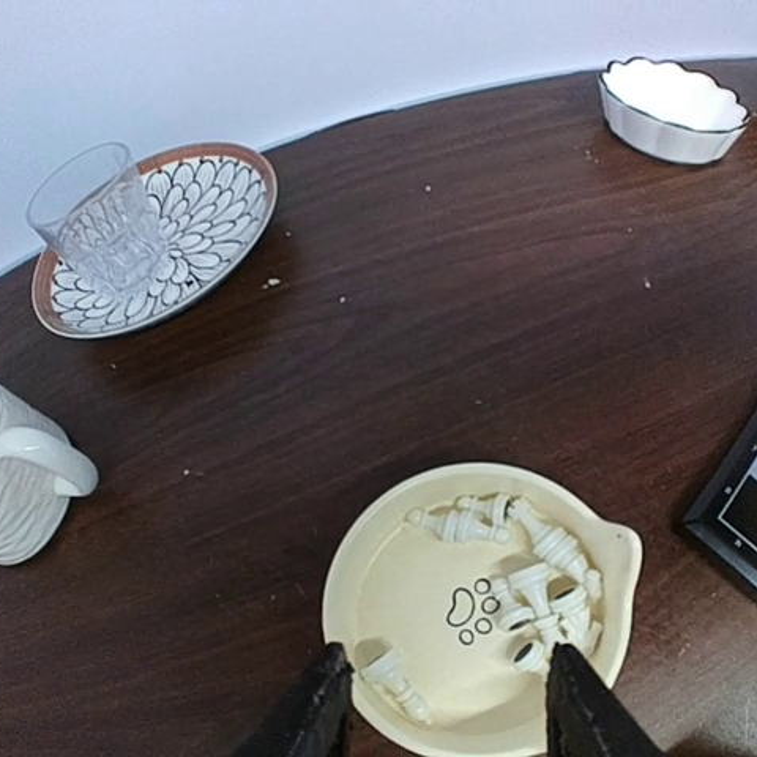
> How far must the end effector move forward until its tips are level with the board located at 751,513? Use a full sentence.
Along where the gripper points, the separation between its tips and the board located at 751,513 is 12.6 centimetres.
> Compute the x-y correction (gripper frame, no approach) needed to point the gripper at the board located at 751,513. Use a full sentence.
In gripper coordinates, pointing the fingers straight at the board located at 751,513 calls for a shift of 15.2 centimetres right and 6.4 centimetres down.
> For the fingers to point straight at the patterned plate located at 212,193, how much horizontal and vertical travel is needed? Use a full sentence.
The planar move that aligns the end effector with the patterned plate located at 212,193 is 19.5 centimetres left and 7.8 centimetres up.
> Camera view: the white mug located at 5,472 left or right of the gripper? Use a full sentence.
To reach the white mug located at 5,472, the hand has to go left.
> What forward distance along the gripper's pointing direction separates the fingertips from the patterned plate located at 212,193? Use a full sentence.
The fingertips would draw even with the patterned plate located at 212,193 after a forward move of 35.5 centimetres.
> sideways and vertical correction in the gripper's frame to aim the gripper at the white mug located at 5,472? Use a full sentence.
The alignment correction needed for the white mug located at 5,472 in the gripper frame is 23.4 centimetres left and 3.8 centimetres down.
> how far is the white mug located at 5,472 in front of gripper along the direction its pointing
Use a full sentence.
The along-axis distance from the fingertips to the white mug located at 5,472 works out to 11.1 centimetres.
